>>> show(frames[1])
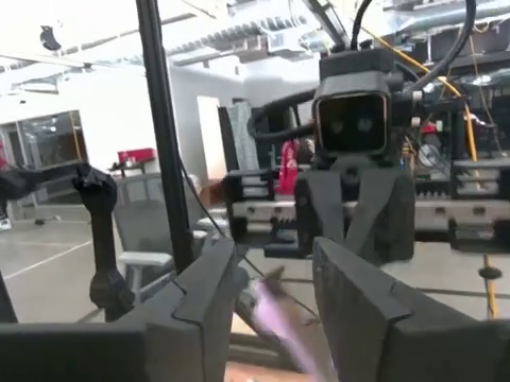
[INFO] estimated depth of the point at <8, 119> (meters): 5.10
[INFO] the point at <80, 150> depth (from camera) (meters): 5.41
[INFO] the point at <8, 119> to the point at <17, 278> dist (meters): 2.83
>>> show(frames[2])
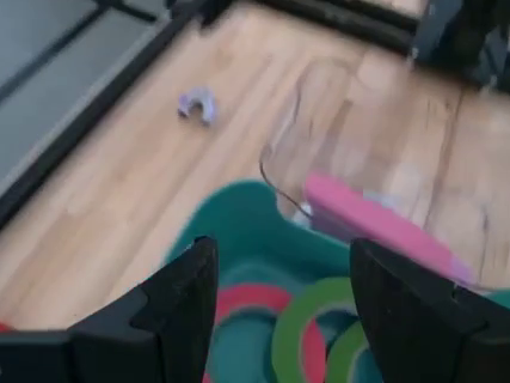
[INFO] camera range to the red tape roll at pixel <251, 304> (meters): 0.34
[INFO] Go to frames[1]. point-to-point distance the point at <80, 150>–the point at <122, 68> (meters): 1.51
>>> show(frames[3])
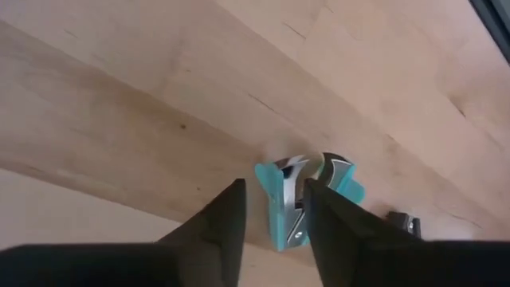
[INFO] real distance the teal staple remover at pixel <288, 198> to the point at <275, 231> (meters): 0.02
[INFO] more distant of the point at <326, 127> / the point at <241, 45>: point at <326, 127>
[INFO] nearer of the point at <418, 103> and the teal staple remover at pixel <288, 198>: teal staple remover at pixel <288, 198>
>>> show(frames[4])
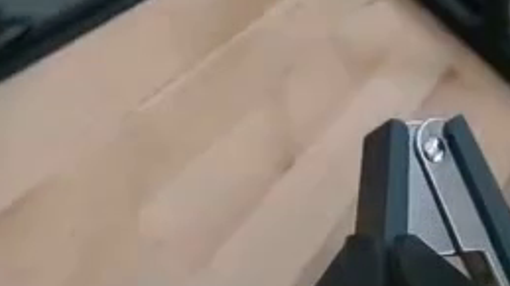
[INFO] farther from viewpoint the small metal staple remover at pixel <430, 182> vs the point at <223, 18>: point at <223, 18>
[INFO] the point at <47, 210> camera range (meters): 0.34
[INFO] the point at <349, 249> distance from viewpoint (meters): 0.10
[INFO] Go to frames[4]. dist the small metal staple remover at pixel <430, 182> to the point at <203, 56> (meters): 0.33
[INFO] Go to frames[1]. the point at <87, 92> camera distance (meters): 5.39
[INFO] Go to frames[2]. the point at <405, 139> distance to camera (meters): 0.48
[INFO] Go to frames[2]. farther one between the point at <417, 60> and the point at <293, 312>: point at <417, 60>
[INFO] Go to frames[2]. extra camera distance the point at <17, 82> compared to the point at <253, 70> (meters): 1.06
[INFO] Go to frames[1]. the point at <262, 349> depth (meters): 0.75
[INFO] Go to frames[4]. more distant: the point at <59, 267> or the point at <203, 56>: point at <203, 56>
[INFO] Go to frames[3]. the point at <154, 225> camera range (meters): 0.12
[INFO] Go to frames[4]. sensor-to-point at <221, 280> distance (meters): 0.35
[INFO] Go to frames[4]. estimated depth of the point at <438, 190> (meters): 0.13
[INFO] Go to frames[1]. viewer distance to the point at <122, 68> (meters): 5.50
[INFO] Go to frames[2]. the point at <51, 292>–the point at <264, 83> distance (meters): 0.35
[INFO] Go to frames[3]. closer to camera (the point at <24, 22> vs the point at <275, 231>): point at <24, 22>
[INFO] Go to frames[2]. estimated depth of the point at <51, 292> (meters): 0.37
